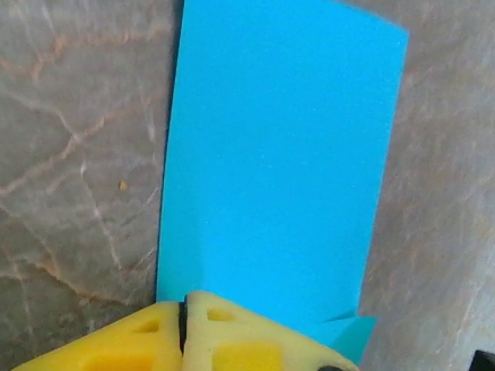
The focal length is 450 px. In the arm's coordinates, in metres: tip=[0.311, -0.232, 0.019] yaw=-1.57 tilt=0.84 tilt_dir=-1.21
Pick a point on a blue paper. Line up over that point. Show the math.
Blue paper: at (289, 71)
Where the gripper would land: (167, 307)
Gap right in the image ≈ 0.038 m
Gap up in the image ≈ 0.051 m
Image right, in the arm's axes = (cos(yaw), sin(yaw)) = (cos(-1.57), sin(-1.57)) = (0.001, -1.000)
Image up, in the arm's axes = (-sin(yaw), cos(yaw)) = (1.000, 0.001)
Move = gap right * image right + gap up * image up = 0.038 * (0.001, -1.000) + 0.051 * (1.000, 0.001) = (0.051, -0.038) m
New position = tip + move = (0.311, -0.232) + (0.051, -0.038) = (0.362, -0.270) m
Distance to move = sqrt(0.051^2 + (-0.038)^2) = 0.064 m
Already lined up (within 0.02 m)? 0.064 >= 0.02, so no
